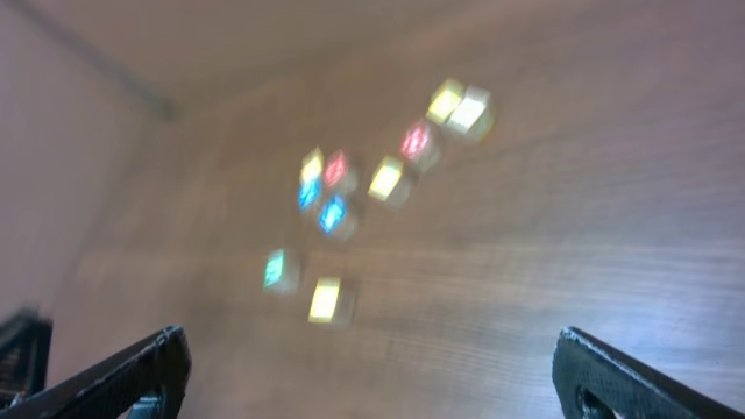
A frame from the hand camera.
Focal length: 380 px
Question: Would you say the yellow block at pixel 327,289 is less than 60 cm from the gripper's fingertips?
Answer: Yes

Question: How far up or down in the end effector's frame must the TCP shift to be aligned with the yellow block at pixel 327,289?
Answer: Down 16.0 cm

